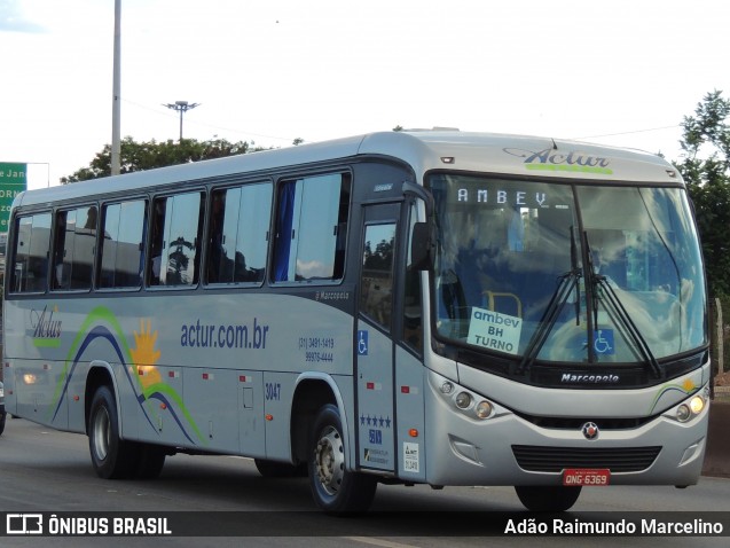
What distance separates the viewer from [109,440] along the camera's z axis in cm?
1826

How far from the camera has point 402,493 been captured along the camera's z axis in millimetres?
16578

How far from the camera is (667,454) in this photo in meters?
12.2

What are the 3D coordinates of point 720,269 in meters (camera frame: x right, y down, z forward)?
(5.40, -0.06, 22.85)

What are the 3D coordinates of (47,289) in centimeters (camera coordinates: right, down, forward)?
(-426, 21, 2014)

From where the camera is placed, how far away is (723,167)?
23346mm

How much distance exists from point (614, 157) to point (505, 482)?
121 inches

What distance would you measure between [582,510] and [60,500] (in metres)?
5.20

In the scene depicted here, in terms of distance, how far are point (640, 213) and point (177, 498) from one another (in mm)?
5947

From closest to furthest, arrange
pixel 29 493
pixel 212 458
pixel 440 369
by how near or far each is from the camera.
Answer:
1. pixel 440 369
2. pixel 29 493
3. pixel 212 458

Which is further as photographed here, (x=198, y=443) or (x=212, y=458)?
(x=212, y=458)

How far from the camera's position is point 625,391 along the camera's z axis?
1207 cm

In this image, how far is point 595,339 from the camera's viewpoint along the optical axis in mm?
12094

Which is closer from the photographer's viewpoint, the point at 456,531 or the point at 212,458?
the point at 456,531

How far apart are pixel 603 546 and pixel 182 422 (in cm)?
611

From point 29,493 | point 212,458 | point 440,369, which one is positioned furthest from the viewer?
point 212,458

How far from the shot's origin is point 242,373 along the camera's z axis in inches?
598

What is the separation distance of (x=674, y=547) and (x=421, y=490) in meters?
5.75

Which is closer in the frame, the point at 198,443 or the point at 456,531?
the point at 456,531

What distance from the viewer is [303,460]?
14.1 m

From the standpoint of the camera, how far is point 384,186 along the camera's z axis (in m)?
12.9

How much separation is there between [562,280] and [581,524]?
2503 mm

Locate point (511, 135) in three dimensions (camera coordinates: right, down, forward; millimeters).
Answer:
(1274, -1200, 13047)
